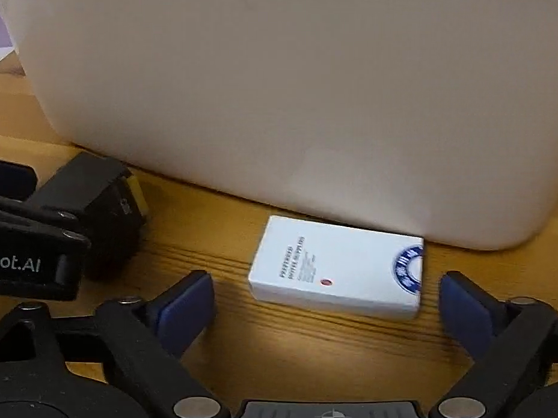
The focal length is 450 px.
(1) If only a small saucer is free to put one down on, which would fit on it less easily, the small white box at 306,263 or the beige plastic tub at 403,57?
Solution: The beige plastic tub.
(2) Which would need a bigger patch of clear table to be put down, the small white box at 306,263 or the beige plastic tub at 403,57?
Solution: The beige plastic tub.
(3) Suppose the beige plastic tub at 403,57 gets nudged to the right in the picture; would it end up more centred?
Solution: No.
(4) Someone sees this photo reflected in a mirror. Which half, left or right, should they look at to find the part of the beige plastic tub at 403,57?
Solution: Left.
